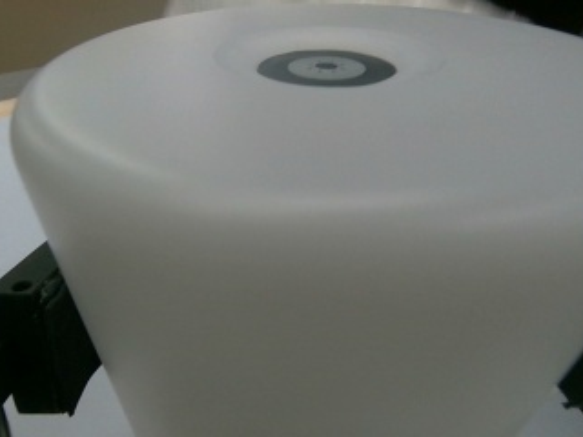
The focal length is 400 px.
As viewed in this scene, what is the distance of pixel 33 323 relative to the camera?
0.213 ft

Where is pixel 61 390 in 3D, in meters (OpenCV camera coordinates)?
(-0.044, 0.033, 0.072)

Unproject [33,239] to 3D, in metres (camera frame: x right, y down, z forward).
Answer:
(-0.151, 0.012, 0.219)

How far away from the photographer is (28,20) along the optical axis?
126.6 centimetres

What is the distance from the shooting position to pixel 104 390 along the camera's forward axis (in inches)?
6.24

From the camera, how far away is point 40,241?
0.219 metres

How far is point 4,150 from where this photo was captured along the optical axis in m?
0.289

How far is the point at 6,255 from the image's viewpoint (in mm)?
208

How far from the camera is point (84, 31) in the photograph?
4.631 ft

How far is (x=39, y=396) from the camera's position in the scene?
71mm

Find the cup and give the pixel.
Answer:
[312,226]
